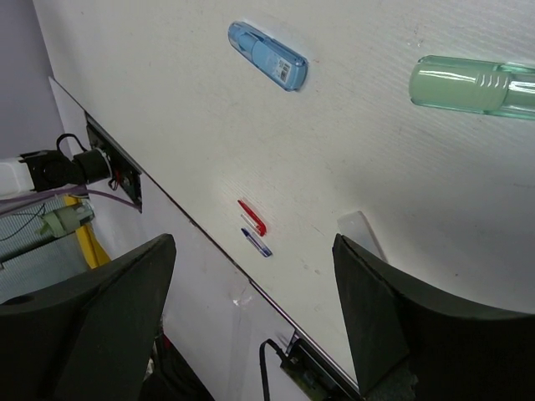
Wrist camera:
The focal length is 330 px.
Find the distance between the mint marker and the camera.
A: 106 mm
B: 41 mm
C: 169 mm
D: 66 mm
C

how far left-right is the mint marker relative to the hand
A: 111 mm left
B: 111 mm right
B

